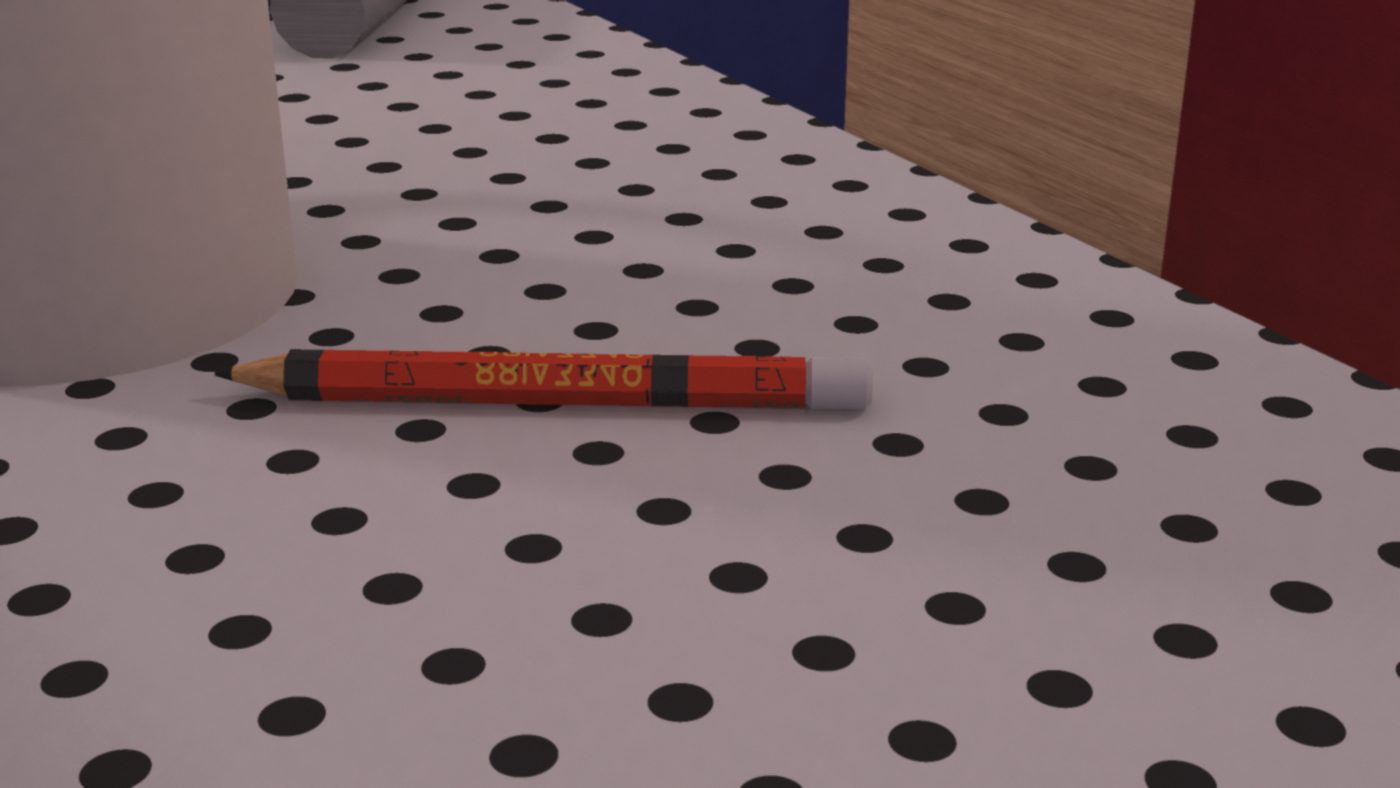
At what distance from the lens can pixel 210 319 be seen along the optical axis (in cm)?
31.2

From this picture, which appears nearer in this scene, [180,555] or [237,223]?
[180,555]

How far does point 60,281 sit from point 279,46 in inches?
8.74

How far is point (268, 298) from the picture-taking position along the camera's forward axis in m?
0.325

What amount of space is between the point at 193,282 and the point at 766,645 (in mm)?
134

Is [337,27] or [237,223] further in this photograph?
[337,27]

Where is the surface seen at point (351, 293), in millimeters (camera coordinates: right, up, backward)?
(-67, 19, -338)

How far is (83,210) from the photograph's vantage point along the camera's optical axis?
0.291m

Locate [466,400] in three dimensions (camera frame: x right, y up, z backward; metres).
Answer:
(-0.039, -0.001, -0.293)

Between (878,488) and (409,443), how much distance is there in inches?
2.96

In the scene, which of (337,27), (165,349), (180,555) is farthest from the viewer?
(337,27)

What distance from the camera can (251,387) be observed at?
0.300 meters

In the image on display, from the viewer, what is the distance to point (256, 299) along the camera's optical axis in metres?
0.322

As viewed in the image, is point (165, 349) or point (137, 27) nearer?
point (137, 27)

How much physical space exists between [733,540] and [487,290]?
10.4 cm

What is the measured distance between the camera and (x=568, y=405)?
0.294m

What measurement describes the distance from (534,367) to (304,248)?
0.298ft

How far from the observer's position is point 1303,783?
205mm

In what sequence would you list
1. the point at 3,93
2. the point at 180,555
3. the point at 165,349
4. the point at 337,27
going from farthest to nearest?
the point at 337,27 → the point at 165,349 → the point at 3,93 → the point at 180,555

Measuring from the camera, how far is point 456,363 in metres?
0.290

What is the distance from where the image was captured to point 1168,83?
3.237 m

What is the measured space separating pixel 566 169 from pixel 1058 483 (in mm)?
172

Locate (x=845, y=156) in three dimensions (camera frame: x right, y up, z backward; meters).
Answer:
(0.034, 0.056, -0.412)
